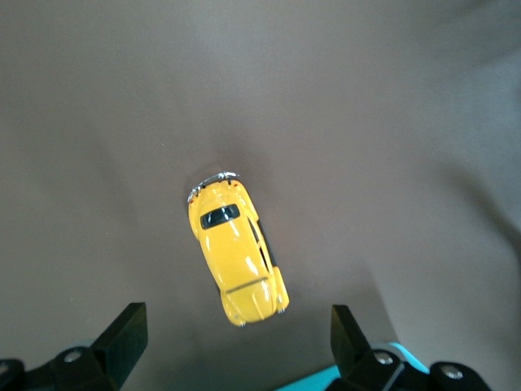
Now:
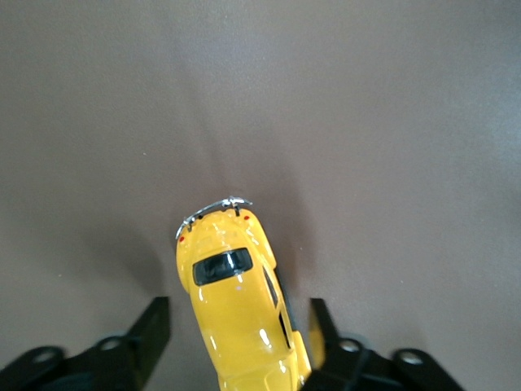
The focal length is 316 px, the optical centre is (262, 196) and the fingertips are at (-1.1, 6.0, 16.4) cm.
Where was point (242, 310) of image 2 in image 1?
[233, 244]
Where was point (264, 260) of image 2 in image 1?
[248, 213]
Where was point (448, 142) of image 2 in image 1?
[379, 126]
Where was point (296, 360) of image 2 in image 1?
[275, 284]
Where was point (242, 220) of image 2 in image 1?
[232, 187]
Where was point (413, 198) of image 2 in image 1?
[357, 168]
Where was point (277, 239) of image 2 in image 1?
[258, 201]
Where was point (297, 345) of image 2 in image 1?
[276, 274]
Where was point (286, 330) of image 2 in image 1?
[266, 259]
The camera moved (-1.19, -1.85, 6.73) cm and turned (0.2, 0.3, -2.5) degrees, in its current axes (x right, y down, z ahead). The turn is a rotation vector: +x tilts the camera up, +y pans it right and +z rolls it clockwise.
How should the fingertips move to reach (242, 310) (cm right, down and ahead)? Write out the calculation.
In image 1: (233, 244)
Lens distortion: small
Corrected for the turn = (233, 244) rotated by (-0.2, -0.3, 2.5) degrees = (229, 244)
Disparity in y = 244 - 310 = -66 px
Pixels from centre = 244 - 196 = 48 px
Depth = (focal length * move down - pixels from centre * move ahead) / disparity = (316 * (-1.85) - 48 * 6.73) / (-66) = (-584.6 - 323.04) / (-66) = -907.64 / (-66) = 13.8 cm
Right of the camera = (x - centre x) * depth / focal length = (242 - 262) * 13.8 / 316 = -0.9 cm
Down from the camera = (y - centre y) * depth / focal length = (310 - 196) * 13.8 / 316 = 5.0 cm
From the fingertips = (right, down, depth) - fingertips = (-0.9, 5.0, 13.8) - (-1.1, 6.0, 16.4) = (0.2, -1.0, -2.6) cm
Between the fingers? maybe
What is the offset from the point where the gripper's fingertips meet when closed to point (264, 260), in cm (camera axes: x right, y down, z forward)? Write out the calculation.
In image 1: (248, 213)
Lens distortion: small
Corrected for the turn = (248, 213) rotated by (-0.2, -0.3, 2.5) degrees = (246, 213)
Disparity in y = 213 - 260 = -47 px
Pixels from centre = 213 - 196 = 17 px
Depth = (focal length * move down - pixels from centre * move ahead) / disparity = (316 * (-1.85) - 17 * 6.73) / (-47) = (-584.6 - 114.41) / (-47) = -699.01 / (-47) = 14.9 cm
Right of the camera = (x - centre x) * depth / focal length = (264 - 262) * 14.9 / 316 = 0.1 cm
Down from the camera = (y - centre y) * depth / focal length = (260 - 196) * 14.9 / 316 = 3.0 cm
From the fingertips = (right, down, depth) - fingertips = (0.1, 3.0, 14.9) - (-1.1, 6.0, 16.4) = (1.2, -3.0, -1.5) cm
Between the fingers? no
